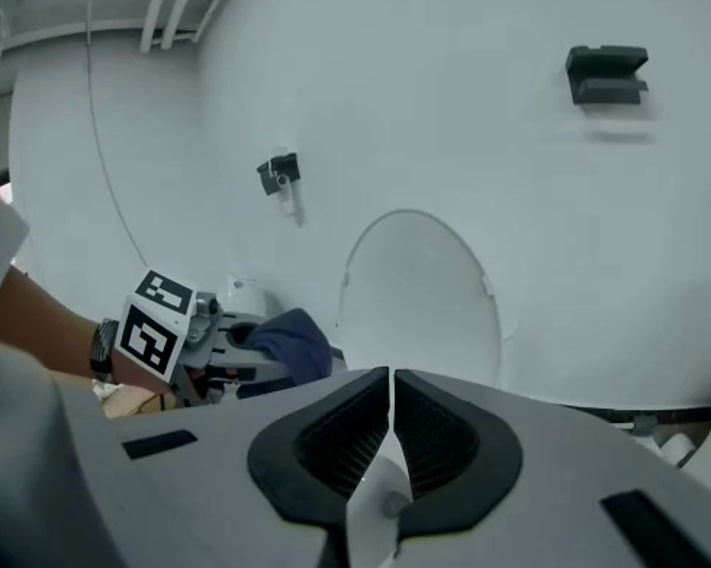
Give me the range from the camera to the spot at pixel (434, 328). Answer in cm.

About 35.9 cm from the camera.

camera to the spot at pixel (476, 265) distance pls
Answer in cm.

28.7 cm from the camera.

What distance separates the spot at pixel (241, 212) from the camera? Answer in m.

Estimated at 1.365 m.

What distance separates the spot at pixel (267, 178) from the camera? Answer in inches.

It's 33.9 in away.

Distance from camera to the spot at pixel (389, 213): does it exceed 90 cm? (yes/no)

no

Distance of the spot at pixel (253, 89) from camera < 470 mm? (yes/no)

no

